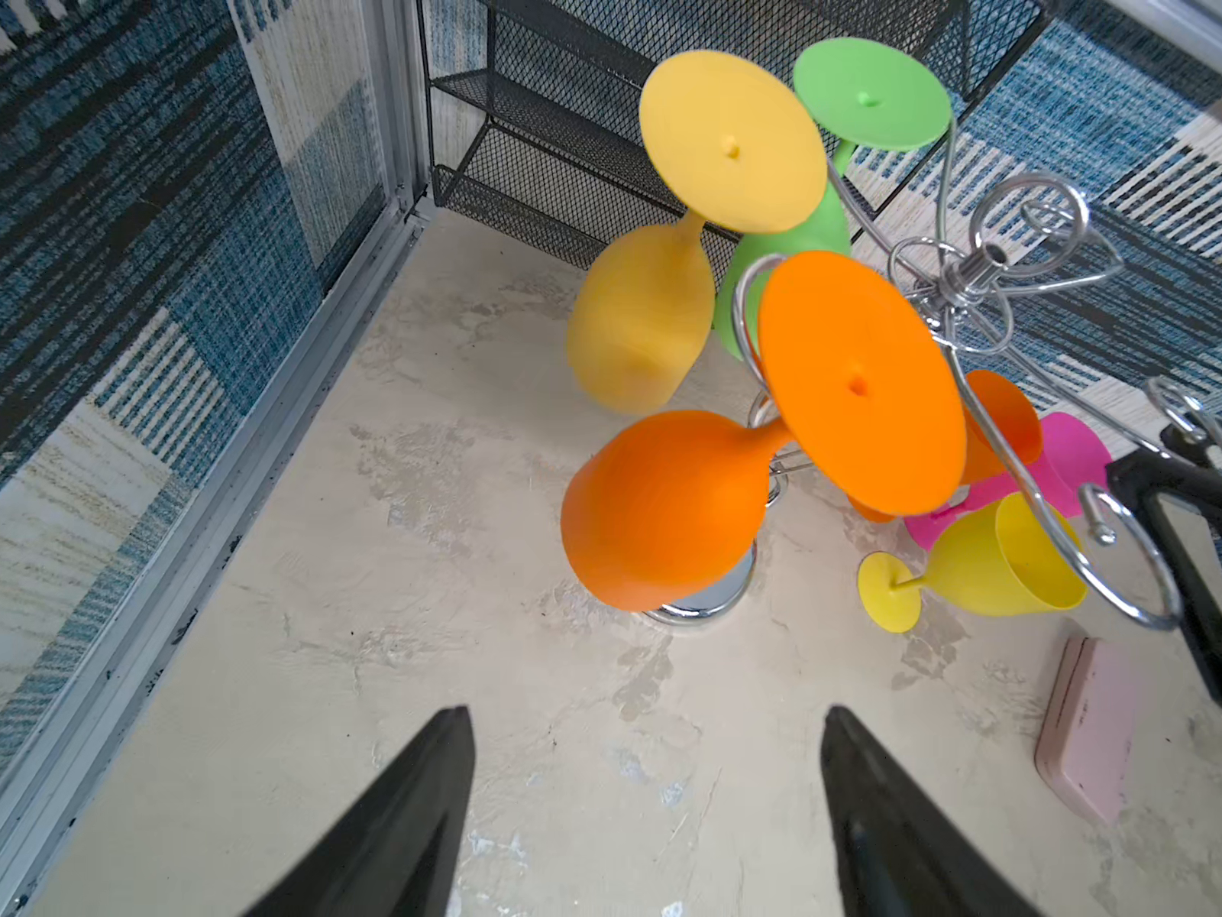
Looking at the picture, what's the actual width of the pink case?
Answer:
Looks like 3.4 in.
What would the pink case measure tip to tip?
Answer:
Roughly 6.4 in at its longest.
Checking: how far is the pink case from my camera right now?
Answer:
The camera is 19.1 in from the pink case.
